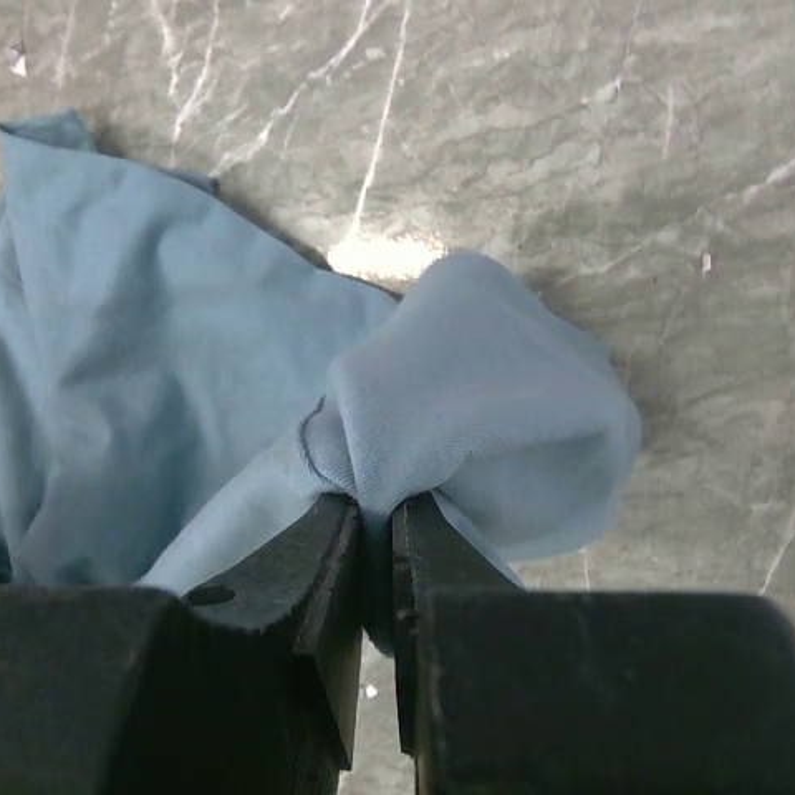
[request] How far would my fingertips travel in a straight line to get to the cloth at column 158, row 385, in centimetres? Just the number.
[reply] 21.1
